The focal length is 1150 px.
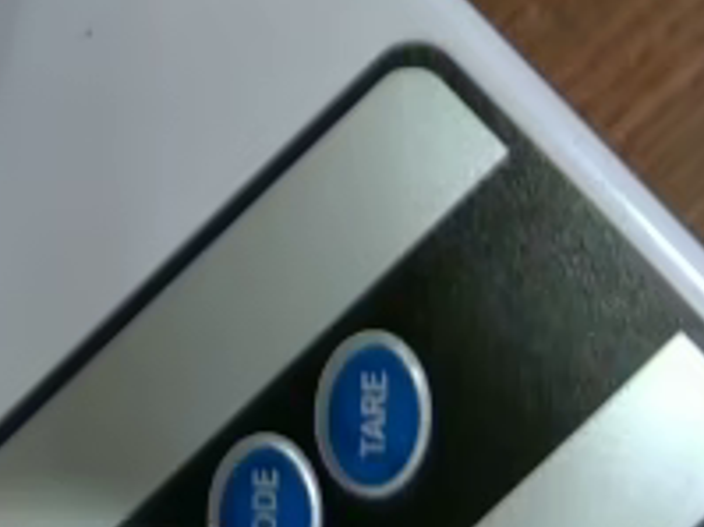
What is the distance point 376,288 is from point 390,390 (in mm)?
10

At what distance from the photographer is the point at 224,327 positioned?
11.1cm

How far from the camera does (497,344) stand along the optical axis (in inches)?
4.52

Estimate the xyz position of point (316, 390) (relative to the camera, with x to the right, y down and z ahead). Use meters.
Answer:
(-0.004, 0.012, 0.113)

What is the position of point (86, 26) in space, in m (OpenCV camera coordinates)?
(-0.026, -0.023, 0.111)

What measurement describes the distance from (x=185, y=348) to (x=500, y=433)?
0.032 metres

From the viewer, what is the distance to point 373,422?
0.372 ft

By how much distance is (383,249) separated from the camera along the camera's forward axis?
0.113 metres

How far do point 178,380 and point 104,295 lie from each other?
1.1 centimetres

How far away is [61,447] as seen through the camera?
11.0cm

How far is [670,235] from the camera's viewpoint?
11.8 cm

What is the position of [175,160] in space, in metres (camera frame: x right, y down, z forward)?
(-0.017, -0.010, 0.111)

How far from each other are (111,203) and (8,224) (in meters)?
0.010

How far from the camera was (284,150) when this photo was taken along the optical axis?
112 mm

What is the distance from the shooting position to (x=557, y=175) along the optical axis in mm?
115

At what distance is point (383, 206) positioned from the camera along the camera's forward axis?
113 mm

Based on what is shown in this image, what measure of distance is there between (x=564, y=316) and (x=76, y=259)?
0.048m
